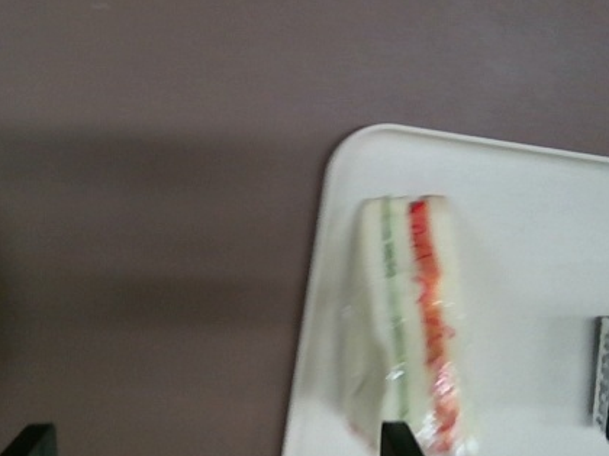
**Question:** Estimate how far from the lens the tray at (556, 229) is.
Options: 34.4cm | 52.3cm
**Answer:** 34.4cm

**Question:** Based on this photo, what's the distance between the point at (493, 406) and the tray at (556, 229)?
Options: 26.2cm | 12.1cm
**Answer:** 12.1cm

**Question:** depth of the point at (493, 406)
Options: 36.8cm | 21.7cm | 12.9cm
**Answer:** 36.8cm

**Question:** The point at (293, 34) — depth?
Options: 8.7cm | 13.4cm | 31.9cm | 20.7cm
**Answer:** 31.9cm

